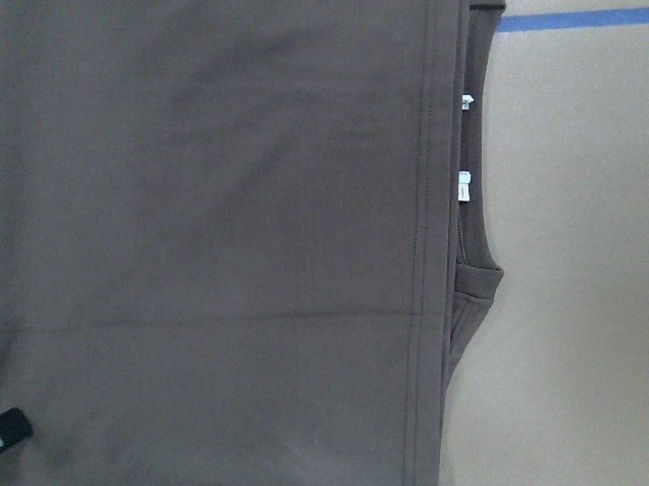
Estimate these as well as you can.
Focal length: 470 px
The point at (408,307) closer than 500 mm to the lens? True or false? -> true
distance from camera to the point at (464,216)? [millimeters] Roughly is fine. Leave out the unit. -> 298
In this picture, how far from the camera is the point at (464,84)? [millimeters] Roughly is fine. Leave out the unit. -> 300
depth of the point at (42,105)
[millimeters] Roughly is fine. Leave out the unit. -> 339
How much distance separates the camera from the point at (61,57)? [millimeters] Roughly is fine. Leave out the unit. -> 338
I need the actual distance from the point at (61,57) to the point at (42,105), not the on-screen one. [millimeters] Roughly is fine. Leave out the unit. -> 38
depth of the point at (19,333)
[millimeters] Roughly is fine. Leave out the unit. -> 336
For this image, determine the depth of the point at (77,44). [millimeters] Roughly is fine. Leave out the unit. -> 337
